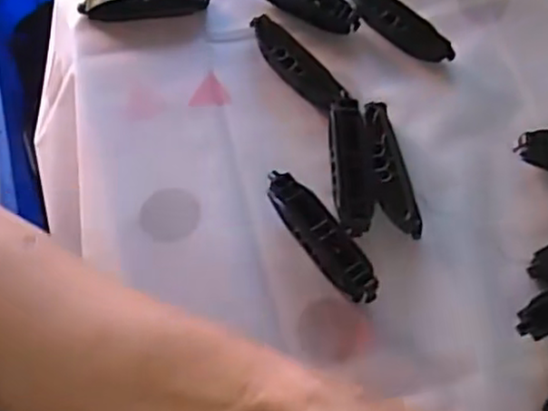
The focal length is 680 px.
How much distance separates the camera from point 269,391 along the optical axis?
0.26 metres

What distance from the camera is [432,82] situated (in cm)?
41.1

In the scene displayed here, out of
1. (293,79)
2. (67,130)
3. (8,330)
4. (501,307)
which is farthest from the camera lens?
(67,130)

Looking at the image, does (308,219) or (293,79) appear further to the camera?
(293,79)

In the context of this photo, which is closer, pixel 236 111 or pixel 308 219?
pixel 308 219

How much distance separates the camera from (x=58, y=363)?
27.3cm

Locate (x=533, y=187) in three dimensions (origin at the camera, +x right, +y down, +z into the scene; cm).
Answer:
(14.8, -1.1, 39.0)

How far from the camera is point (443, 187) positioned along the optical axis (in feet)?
1.25

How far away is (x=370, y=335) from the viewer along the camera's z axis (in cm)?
35.1

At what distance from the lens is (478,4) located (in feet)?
1.43

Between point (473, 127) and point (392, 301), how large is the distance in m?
0.12

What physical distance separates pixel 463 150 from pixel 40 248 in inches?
9.29

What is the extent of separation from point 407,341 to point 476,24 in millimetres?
209

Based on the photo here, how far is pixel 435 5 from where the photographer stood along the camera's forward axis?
1.422ft

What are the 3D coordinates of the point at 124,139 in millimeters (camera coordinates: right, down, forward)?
(-86, -38, 390)

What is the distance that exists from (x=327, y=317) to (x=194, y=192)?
0.321 feet

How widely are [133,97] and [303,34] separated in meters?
0.11

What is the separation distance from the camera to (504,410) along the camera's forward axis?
0.34m

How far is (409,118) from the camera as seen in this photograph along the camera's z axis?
1.306 feet

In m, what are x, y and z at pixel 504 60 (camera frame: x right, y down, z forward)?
(0.144, -0.091, 0.420)

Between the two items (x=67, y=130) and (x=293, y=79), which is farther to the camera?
(x=67, y=130)

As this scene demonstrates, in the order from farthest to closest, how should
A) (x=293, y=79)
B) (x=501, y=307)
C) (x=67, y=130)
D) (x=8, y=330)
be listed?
(x=67, y=130), (x=293, y=79), (x=501, y=307), (x=8, y=330)

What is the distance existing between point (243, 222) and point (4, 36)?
2.134ft
